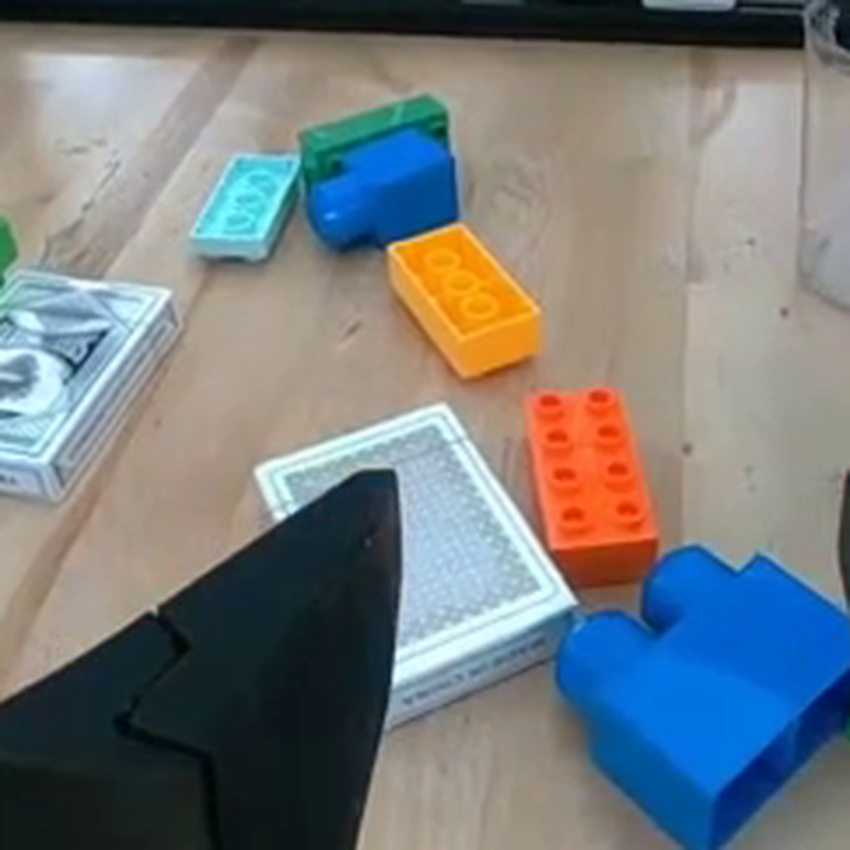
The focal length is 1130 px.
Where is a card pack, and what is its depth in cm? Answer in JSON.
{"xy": [33, 376], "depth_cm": 38.4}
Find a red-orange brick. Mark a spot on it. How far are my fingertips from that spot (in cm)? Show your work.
Where the fingertips would meet: at (619, 509), depth ≈ 10.9 cm
Red-orange brick: at (596, 466), depth ≈ 34.5 cm
Ahead = object depth − fingertip depth = 34.5 − 10.9 = 23.6 cm
Right of the fingertips ≈ 1.6 cm
Down from the fingertips ≈ 2.7 cm
Distance = √(ahead² + right² + down²) = √(23.6² + 1.6² + 2.7²) = 23.8 cm
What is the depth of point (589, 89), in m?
0.574
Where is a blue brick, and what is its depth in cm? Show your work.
Pixel: (715, 680)
Opposite edges: (607, 775), (800, 582)
Size in the image = √((800 − 607)² + (775 − 582)²) = 273 px
True size ≈ 6.9 cm
Distance from the camera = focal length × true size / size in the image = 1130 × 6.9 / 273 = 28.6 cm
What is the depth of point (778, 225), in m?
0.477
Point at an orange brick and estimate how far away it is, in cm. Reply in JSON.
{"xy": [459, 295], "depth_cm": 40.9}
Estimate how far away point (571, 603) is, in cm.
30.8
